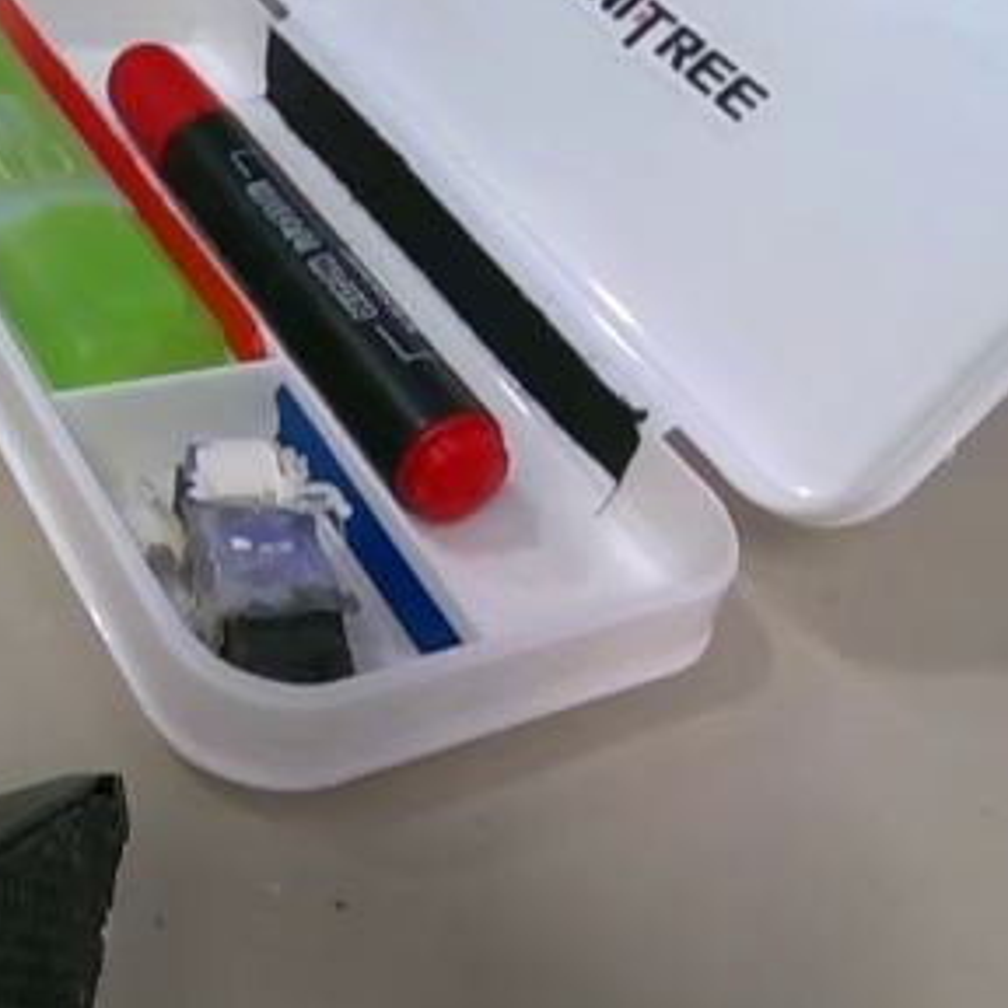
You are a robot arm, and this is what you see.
[request] In terms of width, is the red marker at pixel <421, 428> larger than 0.7 centimetres?
[reply] Yes
[request] is the green marker at pixel <78, 274> left or right of the red marker at pixel <421, 428> in this picture?
[reply] left
[request] Which side of the image would the green marker at pixel <78, 274> move toward on its way to the case at pixel <866, 176>, the left or the right?
[reply] right
[request] For moving the red marker at pixel <421, 428> to the case at pixel <866, 176>, state the direction in the image: up or down.
[reply] up
